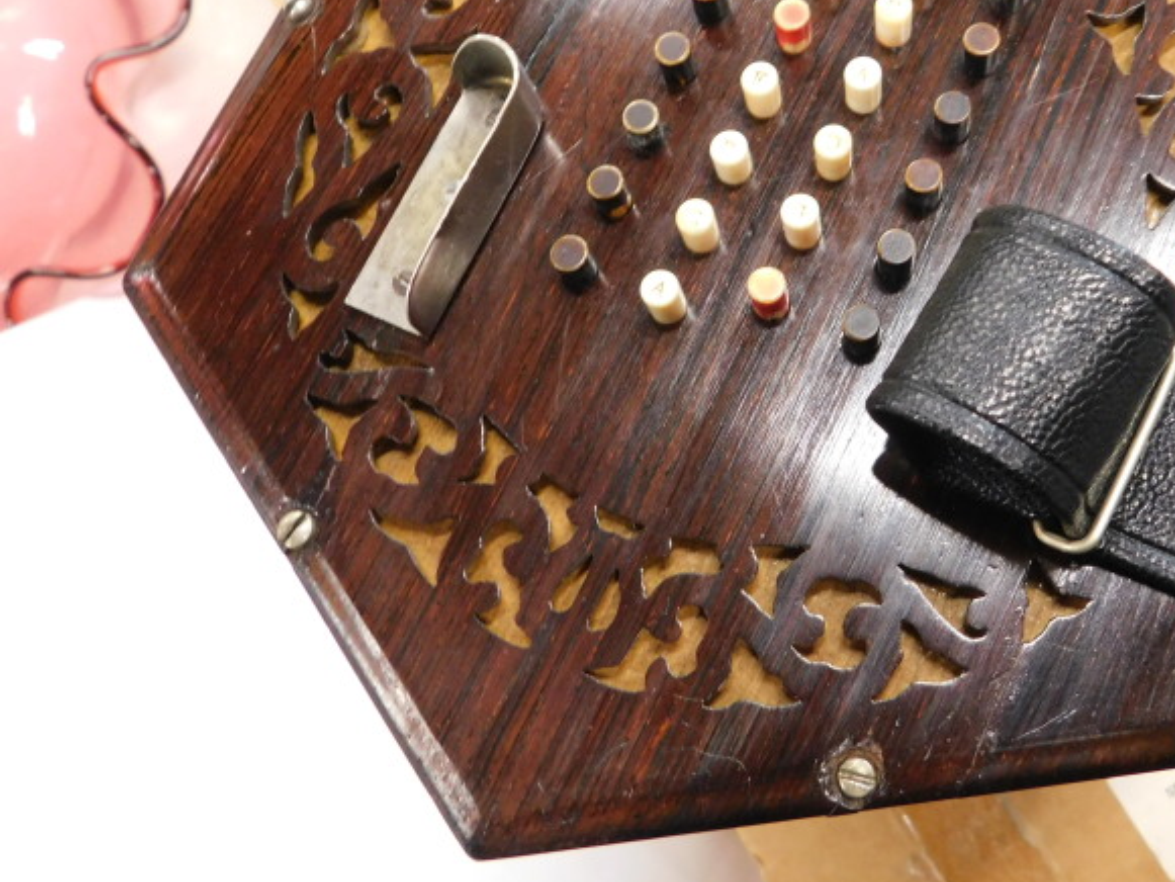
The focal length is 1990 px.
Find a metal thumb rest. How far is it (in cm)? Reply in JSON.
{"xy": [454, 191], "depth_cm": 28.4}
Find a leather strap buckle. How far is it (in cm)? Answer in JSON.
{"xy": [1119, 472], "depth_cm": 25.8}
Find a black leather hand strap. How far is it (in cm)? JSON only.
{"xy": [1078, 409], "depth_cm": 25.0}
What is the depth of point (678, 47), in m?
0.286
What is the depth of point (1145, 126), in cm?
28.3
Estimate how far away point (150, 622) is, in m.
0.340
